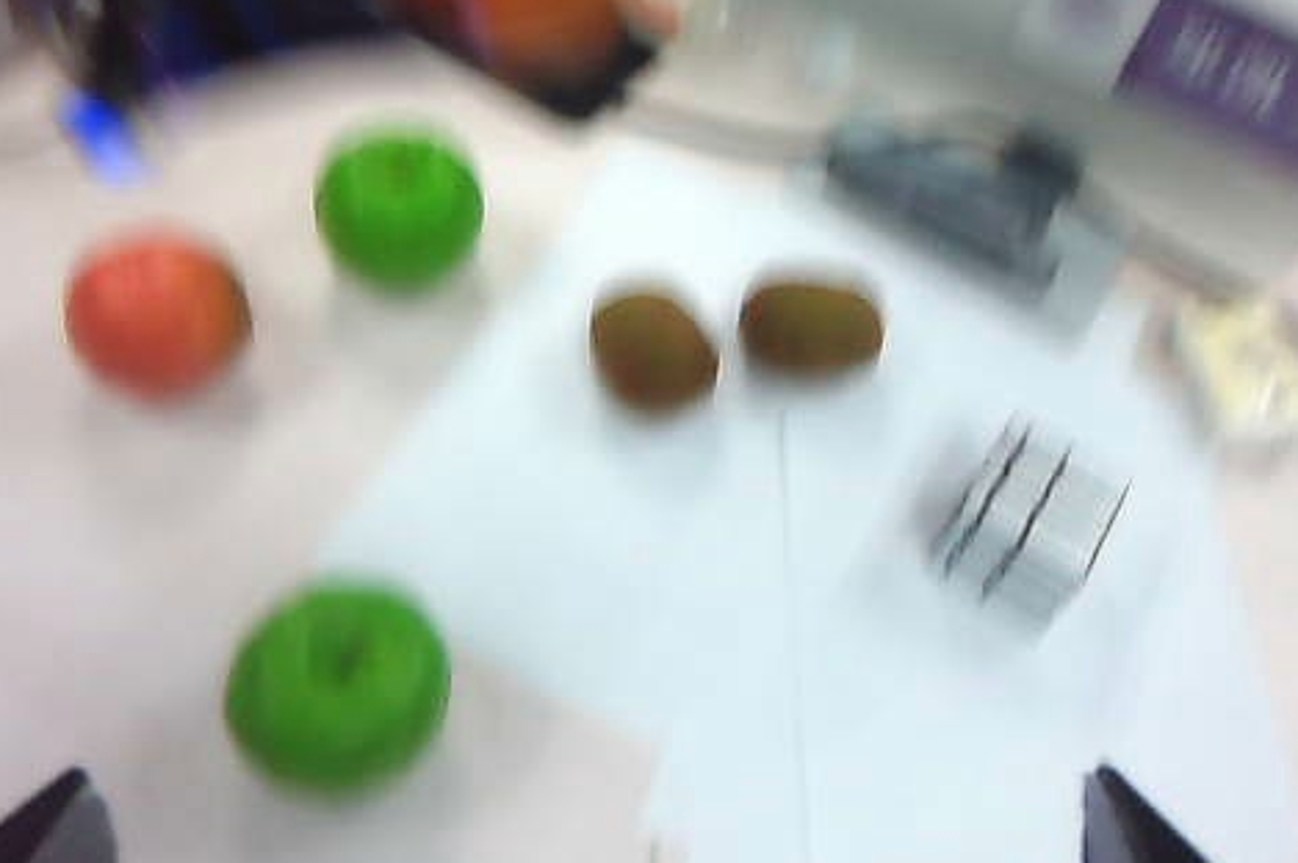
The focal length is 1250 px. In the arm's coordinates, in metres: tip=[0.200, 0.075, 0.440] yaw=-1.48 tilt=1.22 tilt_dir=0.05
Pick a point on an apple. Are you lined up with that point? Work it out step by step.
Apple: at (341, 673)
Where the gripper would land if it went straight down: below the picture
Gap right in the picture ≈ -0.082 m
Gap up in the picture ≈ 0.140 m
Picture right, in the arm's axes = (cos(yaw), sin(yaw)) = (cos(-1.48), sin(-1.48)) = (0.091, -0.996)
Picture up, in the arm's axes = (-sin(yaw), cos(yaw)) = (0.996, 0.091)
Move = gap right × picture right + gap up × picture up = -0.082 × (0.091, -0.996) + 0.140 × (0.996, 0.091) = (0.132, 0.094) m
Target = tip + move = (0.200, 0.075) + (0.132, 0.094) = (0.332, 0.169) m
Length of the move = √(0.132² + 0.094²) = 0.162 m
Lined up (within 0.02 m)? 0.162 ≥ 0.02, so no
